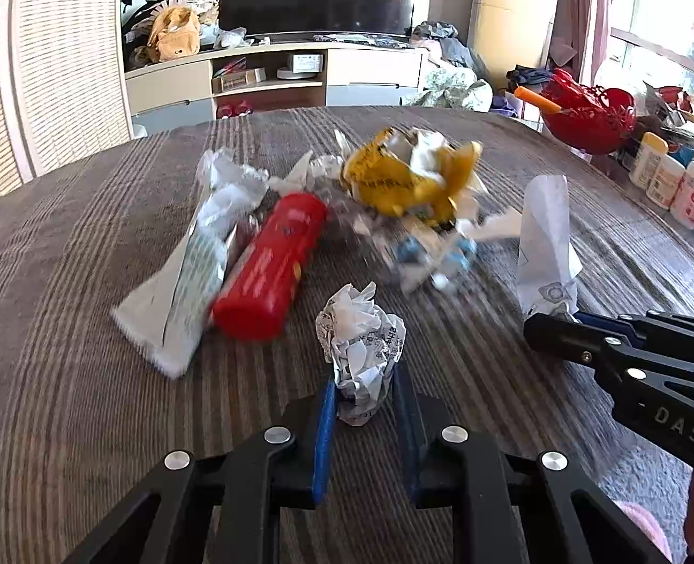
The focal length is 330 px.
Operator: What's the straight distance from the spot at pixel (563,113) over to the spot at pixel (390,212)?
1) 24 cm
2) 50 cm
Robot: 2
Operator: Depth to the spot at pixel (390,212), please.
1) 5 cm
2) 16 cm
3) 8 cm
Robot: 2
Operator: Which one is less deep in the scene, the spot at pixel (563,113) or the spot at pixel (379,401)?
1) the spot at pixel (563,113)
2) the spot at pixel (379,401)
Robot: 2
